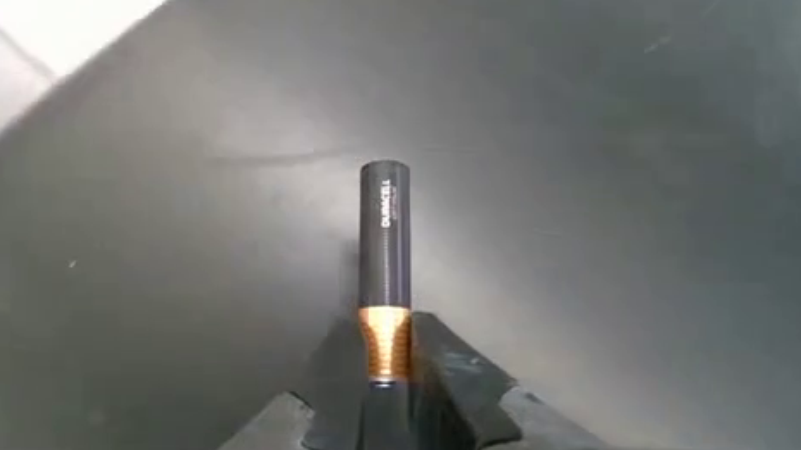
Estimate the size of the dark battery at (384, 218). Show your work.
Real span ≈ 2.6 cm
Edge pixels: (384, 161), (384, 306)
Apparent span = 306 - 161 = 145 px
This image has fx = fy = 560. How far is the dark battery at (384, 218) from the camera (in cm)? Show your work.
Distance = focal length × real span / apparent span = 560 × 2.6 / 145 = 10.0 cm
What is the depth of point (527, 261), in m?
0.144
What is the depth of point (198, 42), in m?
0.157
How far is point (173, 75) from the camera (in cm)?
15.5
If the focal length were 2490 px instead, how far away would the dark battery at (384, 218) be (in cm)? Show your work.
Distance = focal length × real span / apparent span = 2490 × 2.6 / 145 = 44.6 cm
